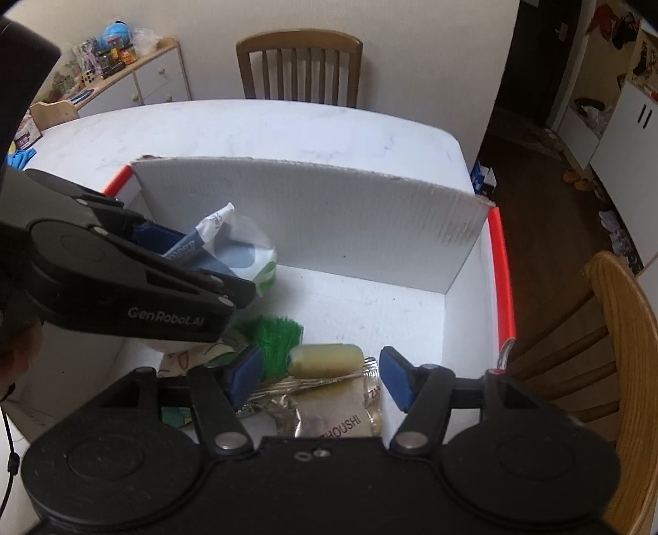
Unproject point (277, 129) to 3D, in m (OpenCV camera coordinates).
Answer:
(-0.068, -0.224, 0.412)

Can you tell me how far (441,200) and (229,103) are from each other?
47.5cm

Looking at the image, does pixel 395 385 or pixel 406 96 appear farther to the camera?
pixel 406 96

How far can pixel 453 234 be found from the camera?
0.20 metres

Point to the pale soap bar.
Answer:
[324, 360]

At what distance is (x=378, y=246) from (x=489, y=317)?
0.10 meters

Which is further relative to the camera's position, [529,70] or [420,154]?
[529,70]

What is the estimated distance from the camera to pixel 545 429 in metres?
0.05

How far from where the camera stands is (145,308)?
3.58 inches

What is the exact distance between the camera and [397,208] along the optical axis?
196 mm

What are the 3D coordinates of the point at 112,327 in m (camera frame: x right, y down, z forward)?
(-0.070, 0.015, 0.083)

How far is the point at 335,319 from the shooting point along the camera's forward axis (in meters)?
0.24

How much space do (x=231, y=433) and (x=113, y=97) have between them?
1.13 meters

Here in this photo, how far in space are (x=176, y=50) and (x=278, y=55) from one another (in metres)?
0.47

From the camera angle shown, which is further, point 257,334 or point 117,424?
point 257,334

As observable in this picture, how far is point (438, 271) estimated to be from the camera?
0.764 ft

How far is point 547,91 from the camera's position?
1718 mm

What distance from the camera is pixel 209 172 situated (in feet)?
0.66
